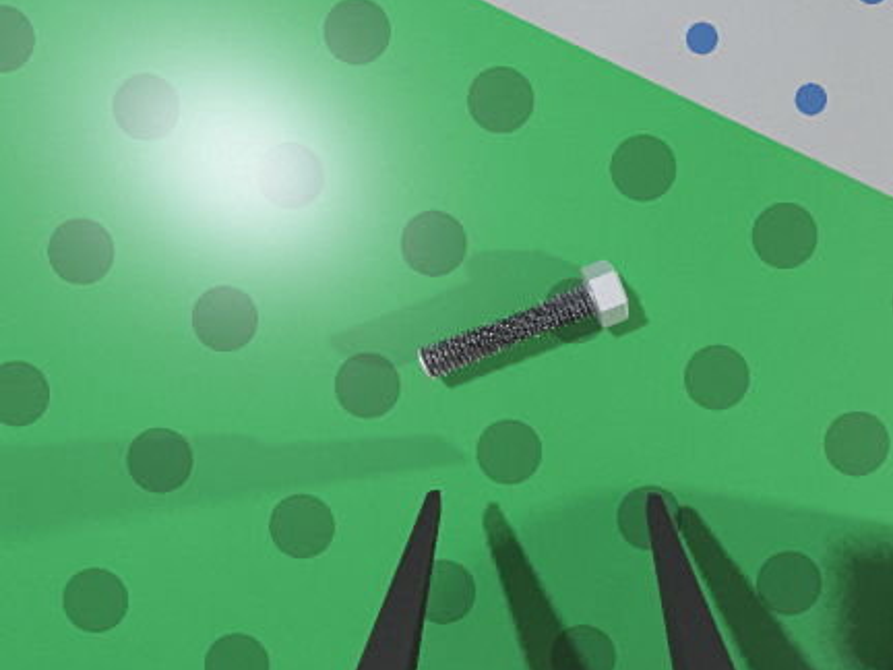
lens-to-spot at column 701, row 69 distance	6 inches
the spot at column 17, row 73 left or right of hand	left
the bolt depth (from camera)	5 inches
